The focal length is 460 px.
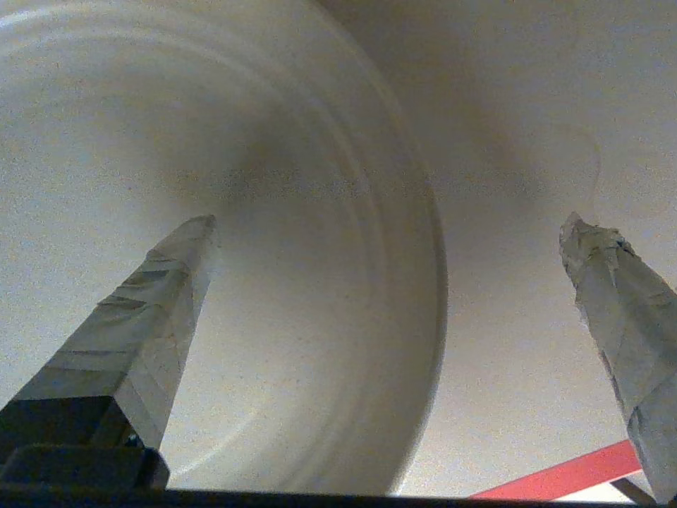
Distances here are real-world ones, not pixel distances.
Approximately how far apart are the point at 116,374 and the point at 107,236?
0.09 m

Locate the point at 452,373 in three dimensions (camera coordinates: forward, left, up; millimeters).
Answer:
(141, -36, -37)

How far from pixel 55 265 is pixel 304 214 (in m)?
0.08

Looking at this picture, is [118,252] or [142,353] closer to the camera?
[142,353]

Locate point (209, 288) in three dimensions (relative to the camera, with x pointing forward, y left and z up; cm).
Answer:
(14.6, 4.0, -1.1)

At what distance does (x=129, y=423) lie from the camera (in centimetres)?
7.7

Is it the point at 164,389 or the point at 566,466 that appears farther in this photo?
the point at 566,466

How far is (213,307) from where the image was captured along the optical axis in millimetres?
146

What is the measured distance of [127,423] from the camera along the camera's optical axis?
7.6 cm

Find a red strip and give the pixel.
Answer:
(561, 475)

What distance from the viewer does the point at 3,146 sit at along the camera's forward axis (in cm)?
15.0

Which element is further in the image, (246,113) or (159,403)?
(246,113)

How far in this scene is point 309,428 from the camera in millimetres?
136

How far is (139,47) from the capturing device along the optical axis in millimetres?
146

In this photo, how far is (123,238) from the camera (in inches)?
5.82

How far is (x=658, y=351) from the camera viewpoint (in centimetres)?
7.6

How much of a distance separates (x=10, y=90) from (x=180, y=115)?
0.06 m

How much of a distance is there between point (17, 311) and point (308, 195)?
0.320 ft
